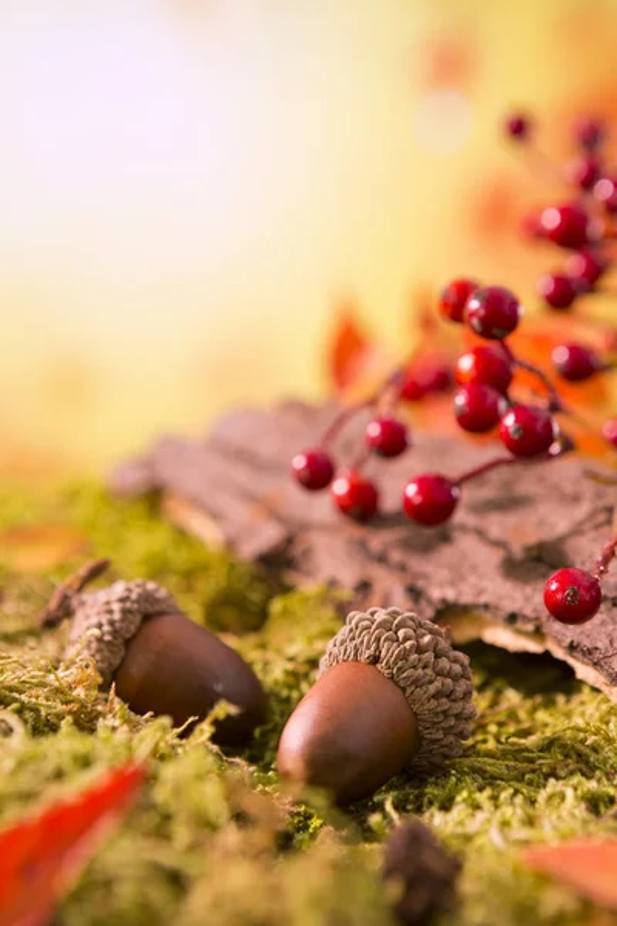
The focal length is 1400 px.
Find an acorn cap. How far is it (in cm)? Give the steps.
Pixel: (414, 675)
Edge pixels: (360, 611), (466, 738)
Size in the image = sqrt((466 - 360)^2 + (738 - 611)^2) = 165 px
Actual size: about 2.2 cm
Distance = focal length * actual size / size in the image = 1400 * 2.2 / 165 = 18.7 cm
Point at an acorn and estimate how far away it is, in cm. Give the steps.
Pixel: (158, 653)
Edge pixels: (59, 588), (261, 723)
Size in the image = sqrt((261 - 59)^2 + (723 - 588)^2) = 243 px
Actual size: about 3.5 cm
Distance = focal length * actual size / size in the image = 1400 * 3.5 / 243 = 20.2 cm
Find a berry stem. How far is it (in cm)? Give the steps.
Pixel: (512, 460)
Edge pixels: (454, 480), (573, 445)
Size in the image = sqrt((573 - 454)^2 + (480 - 445)^2) = 124 px
Actual size: about 1.9 cm
Distance = focal length * actual size / size in the image = 1400 * 1.9 / 124 = 21.5 cm
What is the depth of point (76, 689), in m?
0.187
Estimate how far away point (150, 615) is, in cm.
20.5
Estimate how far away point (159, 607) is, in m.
0.206
